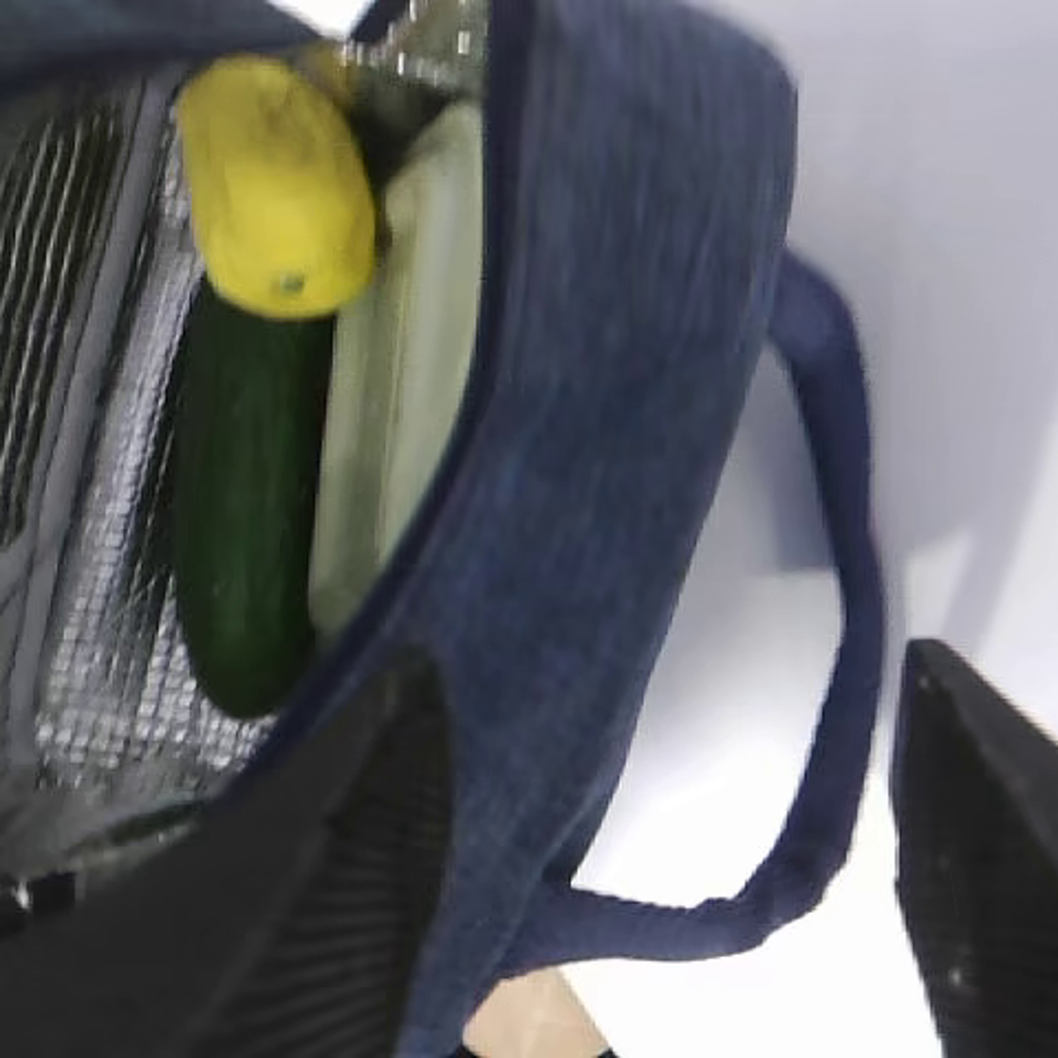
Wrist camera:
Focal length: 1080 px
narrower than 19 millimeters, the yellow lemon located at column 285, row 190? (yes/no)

No.

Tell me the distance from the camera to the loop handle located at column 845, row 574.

It's about 247 millimeters away.

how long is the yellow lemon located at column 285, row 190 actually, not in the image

Around 63 millimeters long.

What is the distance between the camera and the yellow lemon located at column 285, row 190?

Depth: 255 millimeters.

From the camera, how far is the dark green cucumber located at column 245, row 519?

It's about 304 millimeters away.

